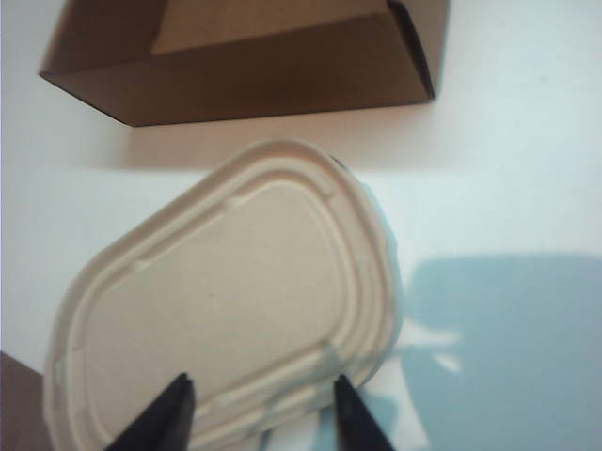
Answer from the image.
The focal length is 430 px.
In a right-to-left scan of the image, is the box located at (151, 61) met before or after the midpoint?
After

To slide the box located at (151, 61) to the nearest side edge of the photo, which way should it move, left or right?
Left

